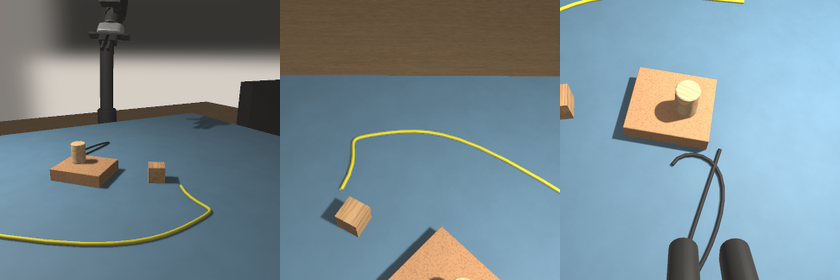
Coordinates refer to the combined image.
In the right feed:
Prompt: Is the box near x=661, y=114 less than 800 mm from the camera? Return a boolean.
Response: true

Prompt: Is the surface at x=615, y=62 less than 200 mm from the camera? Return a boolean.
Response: false

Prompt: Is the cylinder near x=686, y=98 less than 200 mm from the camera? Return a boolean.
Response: false

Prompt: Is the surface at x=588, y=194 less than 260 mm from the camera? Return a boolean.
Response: false

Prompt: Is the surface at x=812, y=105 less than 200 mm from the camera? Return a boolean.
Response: false

